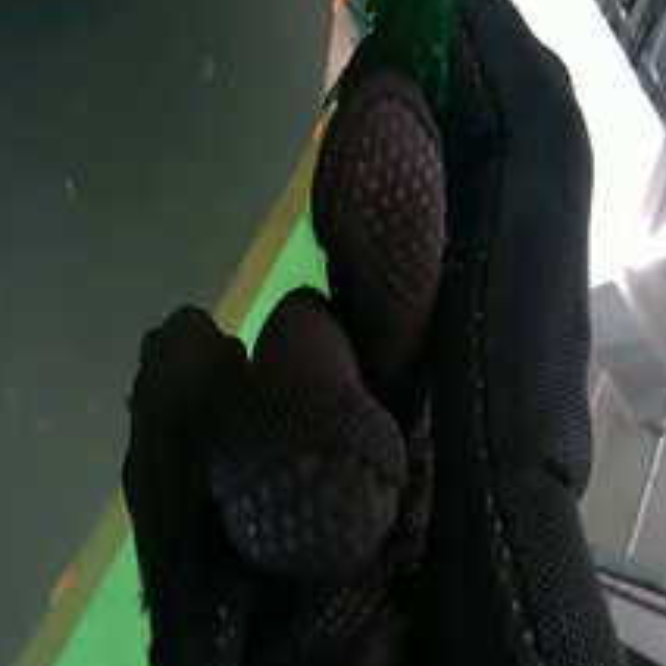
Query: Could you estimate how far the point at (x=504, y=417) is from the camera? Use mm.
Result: Around 60 mm.
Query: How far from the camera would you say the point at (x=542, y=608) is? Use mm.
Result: Around 54 mm.
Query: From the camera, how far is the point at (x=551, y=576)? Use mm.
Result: Roughly 55 mm.
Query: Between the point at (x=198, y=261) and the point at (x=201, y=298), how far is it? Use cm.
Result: That's roughly 3.3 cm.
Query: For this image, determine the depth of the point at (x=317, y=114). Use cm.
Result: Looks like 34.2 cm.
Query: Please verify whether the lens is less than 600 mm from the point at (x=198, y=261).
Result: yep
